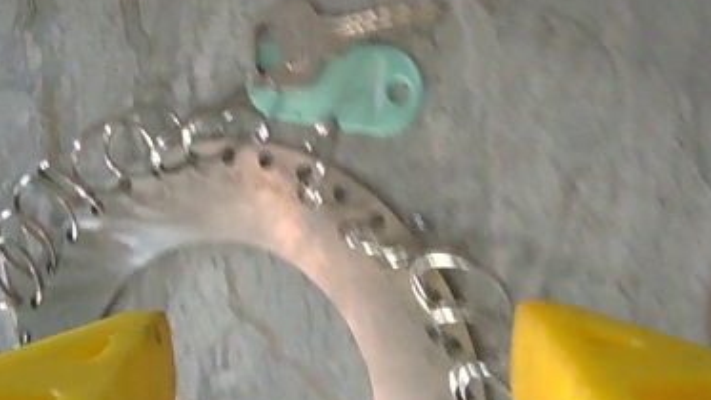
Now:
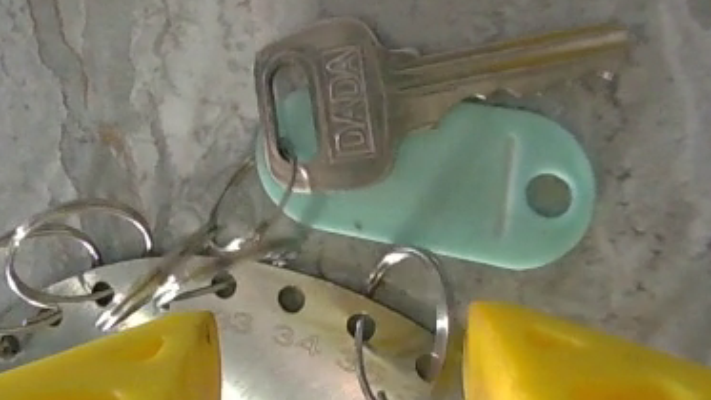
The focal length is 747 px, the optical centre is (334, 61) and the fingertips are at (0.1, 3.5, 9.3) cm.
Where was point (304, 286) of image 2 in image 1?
[272, 151]
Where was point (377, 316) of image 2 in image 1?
[312, 165]
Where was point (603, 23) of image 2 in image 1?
out of view
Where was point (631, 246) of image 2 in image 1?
[442, 118]
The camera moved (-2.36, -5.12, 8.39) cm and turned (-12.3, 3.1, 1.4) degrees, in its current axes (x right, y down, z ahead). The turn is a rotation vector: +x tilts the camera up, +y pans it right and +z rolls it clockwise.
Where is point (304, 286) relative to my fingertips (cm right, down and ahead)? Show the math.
Same point in image 1: (272, 151)
Lens distortion: small
With the camera's turn undone = (272, 151) rotated by (12.3, -3.1, -1.4) degrees = (231, -8)
Shift in y = -8 - 286 = -294 px
Pixels from centre = -8 - 61 = -69 px
Depth = (focal length · move down - pixels from centre · move ahead) / shift = (747 · (-5.12) - (-69) · 8.39) / (-294) = (-3824.64 - (-578.91)) / (-294) = -3245.73 / (-294) = 11.0 cm
Right of the camera = (x - centre x) · depth / focal length = (304 - 334) · 11.0 / 747 = -0.4 cm
Down from the camera = (y - centre y) · depth / focal length = (286 - 61) · 11.0 / 747 = 3.3 cm
From the fingertips = (right, down, depth) - fingertips = (-0.4, 3.3, 11.0) - (0.1, 3.5, 9.3) = (-0.5, -0.2, 1.7) cm
Is that point where the fingertips would close? no
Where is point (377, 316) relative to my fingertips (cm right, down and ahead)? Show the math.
Same point in image 1: (312, 165)
Lens distortion: small
With the camera's turn undone = (312, 165) rotated by (12.3, -3.1, -1.4) degrees = (272, 5)
Shift in y = 5 - 316 = -311 px
Pixels from centre = 5 - 61 = -56 px
Depth = (focal length · move down - pixels from centre · move ahead) / shift = (747 · (-5.12) - (-56) · 8.39) / (-311) = (-3824.64 - (-469.84)) / (-311) = -3354.8 / (-311) = 10.8 cm
Right of the camera = (x - centre x) · depth / focal length = (377 - 334) · 10.8 / 747 = 0.6 cm
Down from the camera = (y - centre y) · depth / focal length = (316 - 61) · 10.8 / 747 = 3.7 cm
From the fingertips = (right, down, depth) - fingertips = (0.6, 3.7, 10.8) - (0.1, 3.5, 9.3) = (0.5, 0.2, 1.5) cm
Is that point where the fingertips would close? maybe
